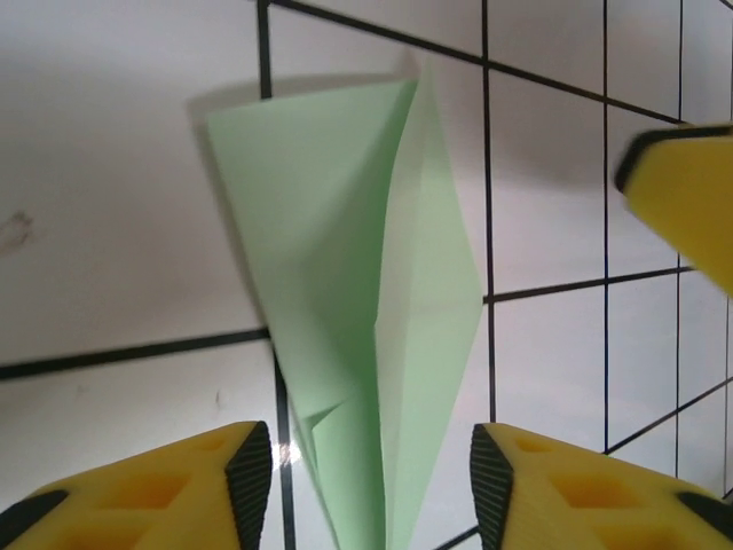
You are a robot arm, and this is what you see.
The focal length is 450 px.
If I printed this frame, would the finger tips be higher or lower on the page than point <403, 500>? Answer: Higher
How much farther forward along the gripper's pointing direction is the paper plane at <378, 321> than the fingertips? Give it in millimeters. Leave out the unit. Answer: 69
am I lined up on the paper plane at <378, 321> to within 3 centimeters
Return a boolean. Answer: True
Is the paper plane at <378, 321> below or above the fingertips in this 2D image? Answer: Above
